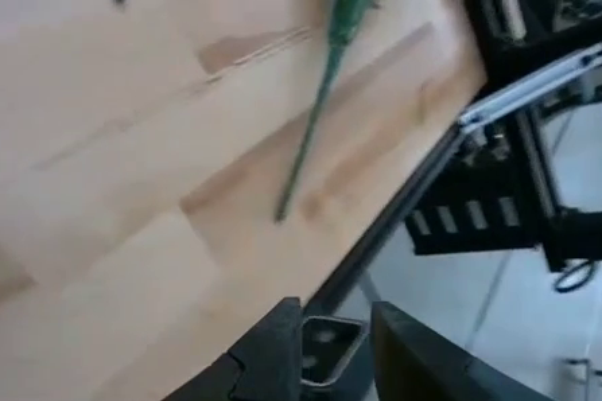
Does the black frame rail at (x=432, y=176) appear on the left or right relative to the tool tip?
right
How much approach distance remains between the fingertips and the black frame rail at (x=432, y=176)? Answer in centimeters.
28.7 centimeters
